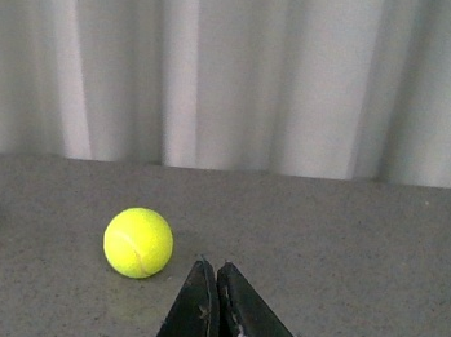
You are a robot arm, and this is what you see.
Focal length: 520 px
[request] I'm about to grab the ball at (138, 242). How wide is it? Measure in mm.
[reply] ~67 mm
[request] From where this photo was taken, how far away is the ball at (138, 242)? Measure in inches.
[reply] ~19.2 in
